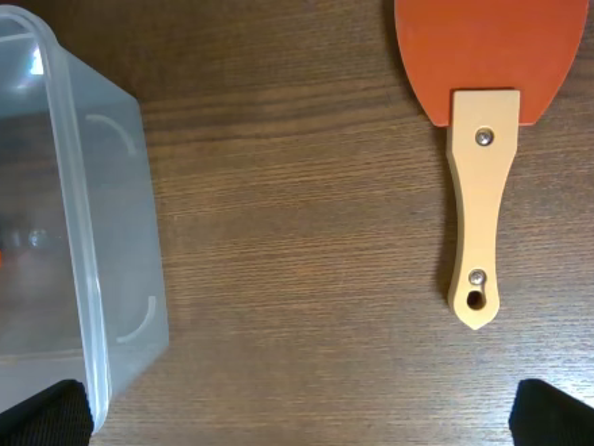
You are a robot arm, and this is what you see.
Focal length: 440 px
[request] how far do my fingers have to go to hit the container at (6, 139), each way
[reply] Left: 19.4 cm; up: 1.3 cm; forward: 21.9 cm.
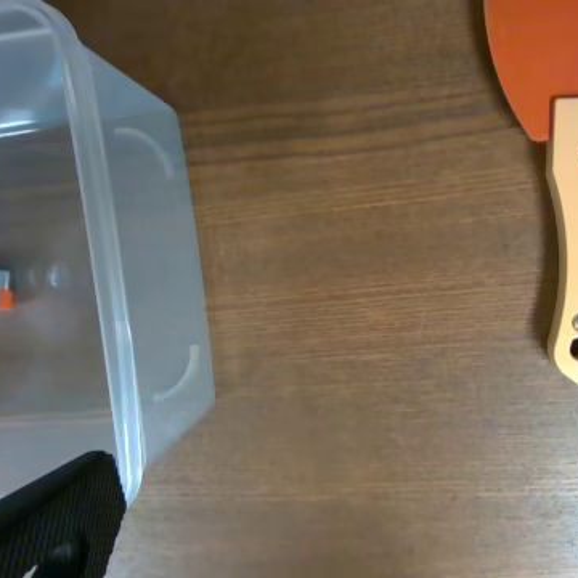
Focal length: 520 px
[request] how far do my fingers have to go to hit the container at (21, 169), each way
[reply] Left: 19.3 cm; up: 1.1 cm; forward: 21.6 cm.
